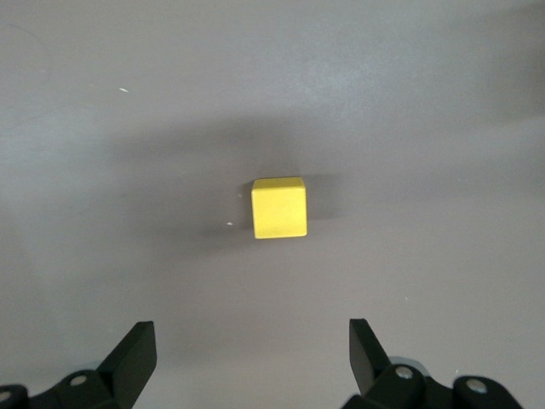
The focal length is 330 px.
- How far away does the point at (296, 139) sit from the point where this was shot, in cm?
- I'd estimate 33.3 centimeters.
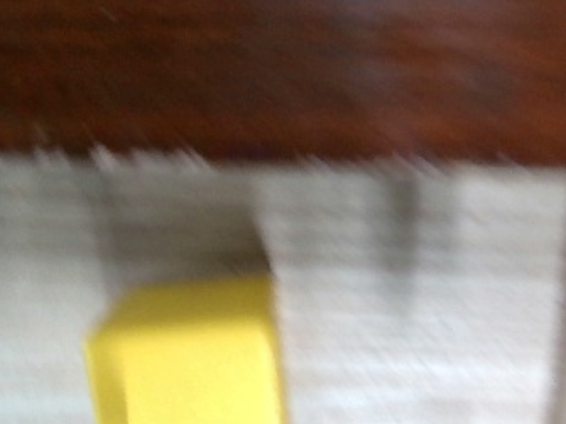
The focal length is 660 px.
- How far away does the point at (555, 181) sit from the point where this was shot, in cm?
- I'd estimate 25.6 centimeters.
